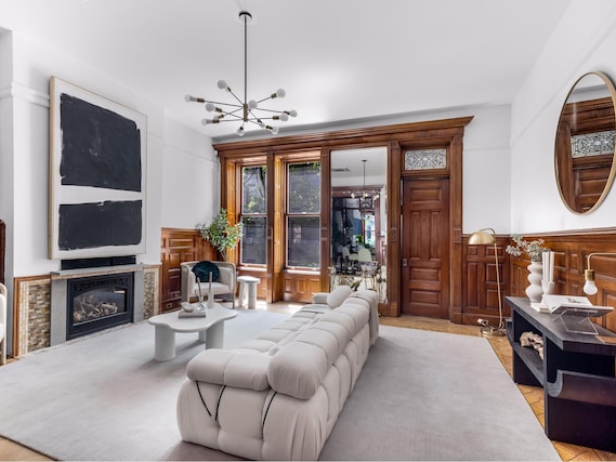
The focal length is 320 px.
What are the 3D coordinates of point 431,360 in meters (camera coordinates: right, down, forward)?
(1.27, 1.34, 3.31)

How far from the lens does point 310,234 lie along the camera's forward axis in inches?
236

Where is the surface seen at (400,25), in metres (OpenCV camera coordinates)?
(0.86, -1.92, 2.99)

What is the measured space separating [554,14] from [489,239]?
2320mm

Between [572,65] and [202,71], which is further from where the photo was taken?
[202,71]

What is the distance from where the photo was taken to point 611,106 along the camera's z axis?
208cm

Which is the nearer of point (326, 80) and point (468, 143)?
point (326, 80)

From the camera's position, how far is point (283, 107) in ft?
16.0

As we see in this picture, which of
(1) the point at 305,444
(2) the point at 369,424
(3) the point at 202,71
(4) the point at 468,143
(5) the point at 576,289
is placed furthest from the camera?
(4) the point at 468,143

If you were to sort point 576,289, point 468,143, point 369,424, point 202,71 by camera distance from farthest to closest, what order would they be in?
point 468,143, point 202,71, point 576,289, point 369,424

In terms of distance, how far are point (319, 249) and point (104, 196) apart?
342cm

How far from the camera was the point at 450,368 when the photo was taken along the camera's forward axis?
3.12m

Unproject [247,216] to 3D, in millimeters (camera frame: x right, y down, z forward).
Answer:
(-1241, -284, 6485)

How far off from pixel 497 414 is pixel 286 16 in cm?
365

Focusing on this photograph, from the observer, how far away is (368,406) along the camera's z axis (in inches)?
93.7

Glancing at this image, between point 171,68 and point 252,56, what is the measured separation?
1.10 metres

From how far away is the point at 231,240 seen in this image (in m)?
6.12

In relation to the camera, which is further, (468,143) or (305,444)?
(468,143)

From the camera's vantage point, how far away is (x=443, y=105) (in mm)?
4786

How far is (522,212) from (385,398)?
10.1 ft

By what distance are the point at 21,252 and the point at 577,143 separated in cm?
522

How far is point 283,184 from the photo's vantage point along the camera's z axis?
245 inches

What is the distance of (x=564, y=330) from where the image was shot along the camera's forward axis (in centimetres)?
192
